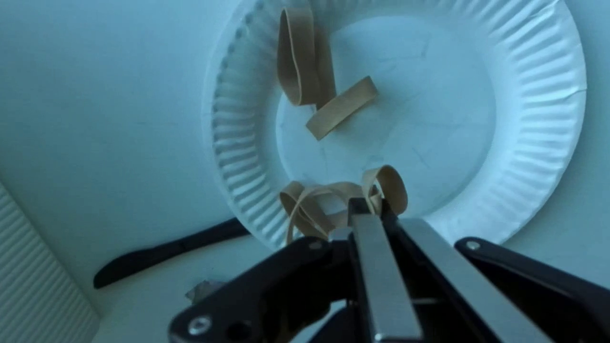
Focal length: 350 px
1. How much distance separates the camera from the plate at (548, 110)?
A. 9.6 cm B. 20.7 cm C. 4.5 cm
B
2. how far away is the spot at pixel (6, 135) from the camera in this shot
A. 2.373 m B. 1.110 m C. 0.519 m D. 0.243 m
D
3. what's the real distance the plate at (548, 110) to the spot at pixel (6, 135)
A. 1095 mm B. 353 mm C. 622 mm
B
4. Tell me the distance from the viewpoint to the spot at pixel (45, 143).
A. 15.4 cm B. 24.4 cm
B
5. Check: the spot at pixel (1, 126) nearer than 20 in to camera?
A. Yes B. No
A
